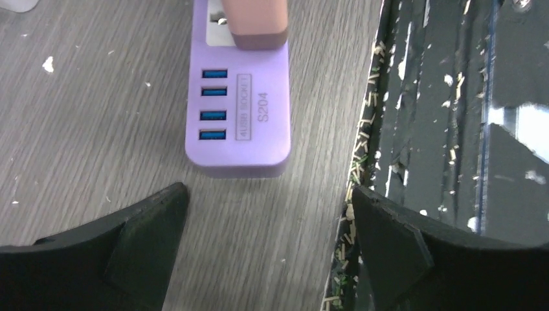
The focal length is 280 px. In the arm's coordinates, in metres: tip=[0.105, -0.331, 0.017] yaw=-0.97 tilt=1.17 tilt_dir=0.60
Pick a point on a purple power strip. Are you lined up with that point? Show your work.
Purple power strip: at (237, 134)
Where the gripper would land if it went straight down: (269, 191)
Gap right in the picture: about -0.015 m
Gap up in the picture: about 0.021 m
Picture right, in the arm's axes = (cos(yaw), sin(yaw)) = (cos(-0.97), sin(-0.97)) = (0.565, -0.825)
Picture up, in the arm's axes = (-sin(yaw), cos(yaw)) = (0.825, 0.565)
Move = gap right * picture right + gap up * picture up = -0.015 * (0.565, -0.825) + 0.021 * (0.825, 0.565) = (0.009, 0.024) m
Target = tip + move = (0.105, -0.331) + (0.009, 0.024) = (0.114, -0.307) m
Distance to move = sqrt(0.009^2 + 0.024^2) = 0.026 m
Lined up (within 0.02 m)? 0.026 >= 0.02, so no
